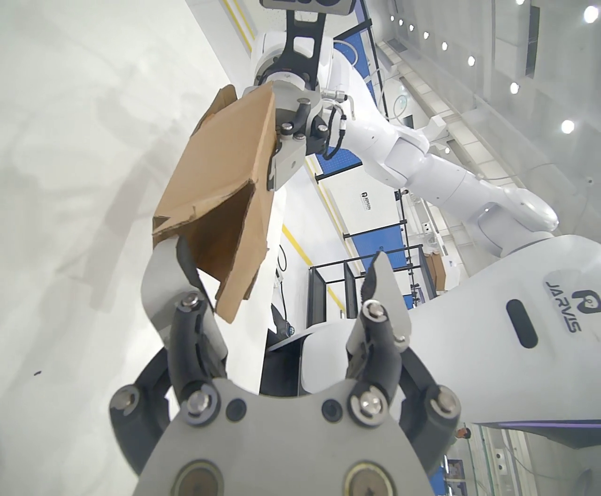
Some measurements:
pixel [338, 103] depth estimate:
26.0 cm
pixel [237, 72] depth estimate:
192.4 cm
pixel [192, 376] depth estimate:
6.6 cm
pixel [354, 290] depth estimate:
219.1 cm
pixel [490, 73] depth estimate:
347.1 cm
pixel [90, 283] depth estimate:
19.1 cm
